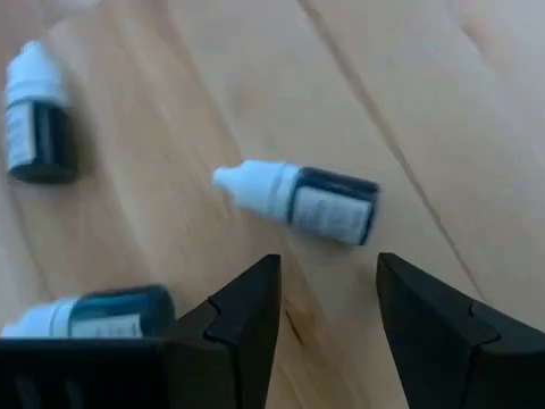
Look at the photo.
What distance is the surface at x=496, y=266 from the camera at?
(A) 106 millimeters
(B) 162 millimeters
A
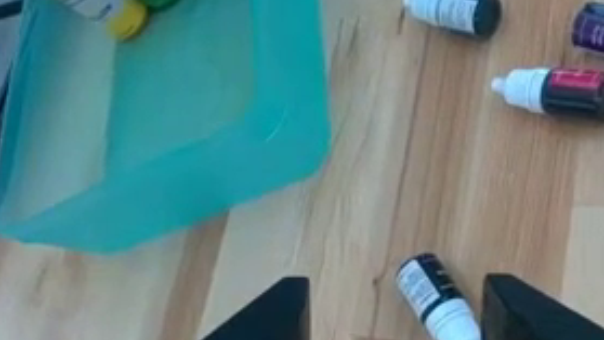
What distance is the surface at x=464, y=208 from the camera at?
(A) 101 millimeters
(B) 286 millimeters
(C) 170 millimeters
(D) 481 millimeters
B
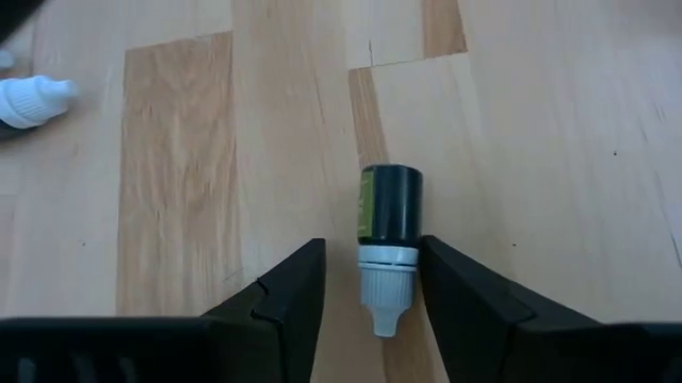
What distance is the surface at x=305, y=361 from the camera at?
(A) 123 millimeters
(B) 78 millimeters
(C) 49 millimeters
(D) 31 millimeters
B
